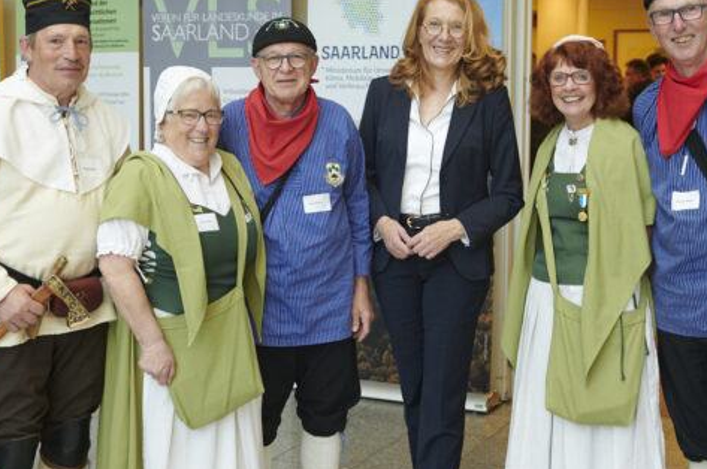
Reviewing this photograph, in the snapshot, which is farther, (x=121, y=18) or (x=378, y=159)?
(x=121, y=18)

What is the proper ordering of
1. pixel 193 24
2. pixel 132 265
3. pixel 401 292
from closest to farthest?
pixel 132 265 → pixel 401 292 → pixel 193 24

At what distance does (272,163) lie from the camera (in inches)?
118

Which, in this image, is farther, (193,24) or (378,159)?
(193,24)

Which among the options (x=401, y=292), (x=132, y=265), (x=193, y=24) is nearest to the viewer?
(x=132, y=265)

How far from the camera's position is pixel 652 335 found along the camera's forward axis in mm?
2879

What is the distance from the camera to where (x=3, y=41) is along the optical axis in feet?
20.6

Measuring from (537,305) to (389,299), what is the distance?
1.67ft

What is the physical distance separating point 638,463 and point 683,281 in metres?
0.53

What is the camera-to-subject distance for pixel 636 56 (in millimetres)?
13231

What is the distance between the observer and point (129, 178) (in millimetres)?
2657

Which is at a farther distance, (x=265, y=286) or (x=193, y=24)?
(x=193, y=24)

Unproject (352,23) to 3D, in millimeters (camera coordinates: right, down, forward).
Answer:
(-7, -1042, 5002)

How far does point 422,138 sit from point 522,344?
27.7 inches

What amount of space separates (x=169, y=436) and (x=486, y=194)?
124 centimetres

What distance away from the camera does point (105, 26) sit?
576cm

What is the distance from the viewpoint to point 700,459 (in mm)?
2845

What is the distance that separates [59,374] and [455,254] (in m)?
1.21

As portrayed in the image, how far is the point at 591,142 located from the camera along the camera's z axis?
282 cm

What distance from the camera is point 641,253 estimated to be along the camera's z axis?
9.10ft

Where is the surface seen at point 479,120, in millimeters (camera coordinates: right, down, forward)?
(387, -352, 3132)

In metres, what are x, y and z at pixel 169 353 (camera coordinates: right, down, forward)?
(-0.49, 0.32, 2.72)

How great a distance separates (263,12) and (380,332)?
1757 mm
